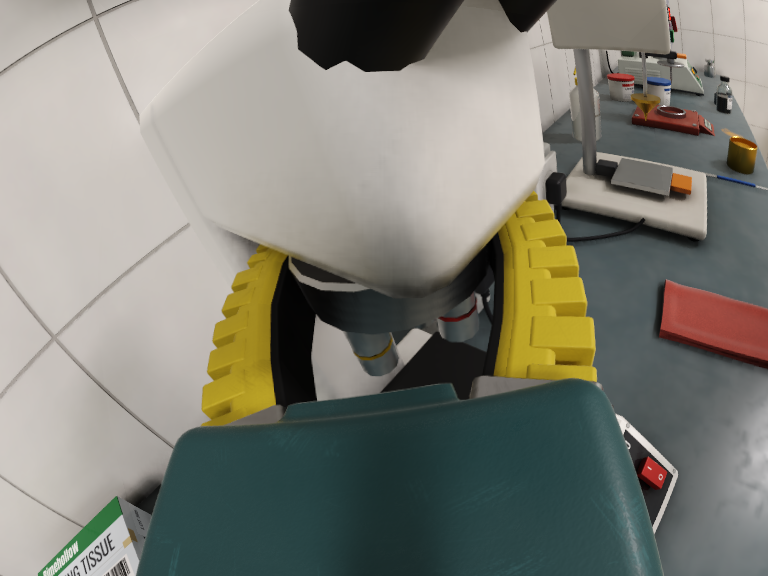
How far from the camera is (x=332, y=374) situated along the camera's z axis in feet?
0.719

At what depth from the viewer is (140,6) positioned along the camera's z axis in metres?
0.225

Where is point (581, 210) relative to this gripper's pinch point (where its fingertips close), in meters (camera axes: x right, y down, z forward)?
(0.335, -0.115, 0.412)

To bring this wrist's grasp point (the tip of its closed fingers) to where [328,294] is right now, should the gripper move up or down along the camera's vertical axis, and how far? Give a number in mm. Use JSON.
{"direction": "down", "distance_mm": 20}

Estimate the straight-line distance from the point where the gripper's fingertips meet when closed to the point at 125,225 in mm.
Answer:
308

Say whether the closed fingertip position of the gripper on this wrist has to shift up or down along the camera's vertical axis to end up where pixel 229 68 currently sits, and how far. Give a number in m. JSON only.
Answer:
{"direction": "up", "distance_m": 0.023}

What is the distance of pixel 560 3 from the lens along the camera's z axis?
358mm

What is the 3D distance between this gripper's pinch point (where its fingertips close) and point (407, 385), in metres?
0.147

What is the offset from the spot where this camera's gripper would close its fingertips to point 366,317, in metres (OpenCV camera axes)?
(-0.009, 0.027, -0.038)

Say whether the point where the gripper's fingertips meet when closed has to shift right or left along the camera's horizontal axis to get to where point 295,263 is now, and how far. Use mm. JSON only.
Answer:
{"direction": "left", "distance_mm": 32}

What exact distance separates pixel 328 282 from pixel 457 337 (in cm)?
5.5

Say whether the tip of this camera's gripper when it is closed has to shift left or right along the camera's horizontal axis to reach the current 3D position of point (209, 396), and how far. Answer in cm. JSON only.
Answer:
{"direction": "left", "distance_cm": 4.6}

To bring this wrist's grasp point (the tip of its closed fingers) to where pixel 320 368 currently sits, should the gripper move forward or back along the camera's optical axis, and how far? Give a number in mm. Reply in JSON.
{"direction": "forward", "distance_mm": 73}

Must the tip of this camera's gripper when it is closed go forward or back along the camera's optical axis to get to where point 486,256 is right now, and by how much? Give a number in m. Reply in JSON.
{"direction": "back", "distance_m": 0.029}

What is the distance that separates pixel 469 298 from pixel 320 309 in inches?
1.93

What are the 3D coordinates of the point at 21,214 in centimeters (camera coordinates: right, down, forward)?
(-33.5, -6.8, 21.2)

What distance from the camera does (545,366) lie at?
61 mm

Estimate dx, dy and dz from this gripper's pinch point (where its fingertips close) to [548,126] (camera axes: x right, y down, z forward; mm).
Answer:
(476, -453, 777)

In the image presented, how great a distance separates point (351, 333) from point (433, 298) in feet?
0.136

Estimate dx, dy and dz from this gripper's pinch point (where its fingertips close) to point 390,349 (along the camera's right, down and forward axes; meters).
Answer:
(-0.001, 0.042, 0.000)
